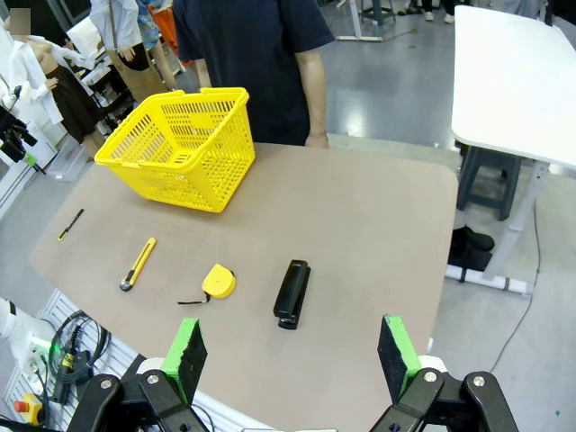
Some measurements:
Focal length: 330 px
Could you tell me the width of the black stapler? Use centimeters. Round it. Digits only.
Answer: 4
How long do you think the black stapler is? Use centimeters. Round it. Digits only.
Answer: 12
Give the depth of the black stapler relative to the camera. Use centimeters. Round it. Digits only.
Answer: 53
